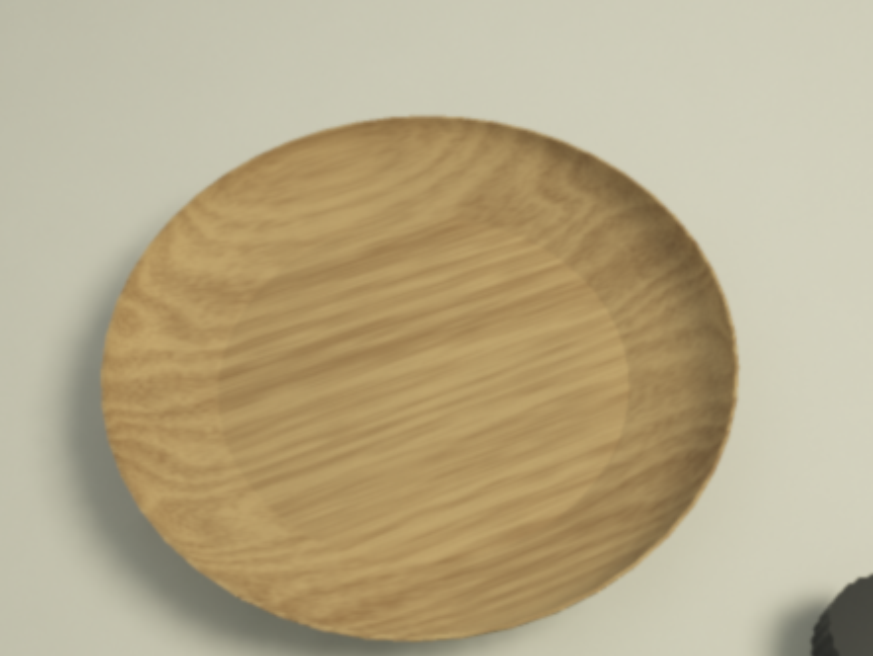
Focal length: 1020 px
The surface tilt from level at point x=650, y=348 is 22 deg.
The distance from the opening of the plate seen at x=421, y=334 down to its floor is 0.9 in.
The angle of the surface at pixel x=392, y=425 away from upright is 90 deg.
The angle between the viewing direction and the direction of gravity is 36 deg.
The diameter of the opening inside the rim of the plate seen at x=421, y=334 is 8.6 in.
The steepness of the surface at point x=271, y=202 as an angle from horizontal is 31 deg.
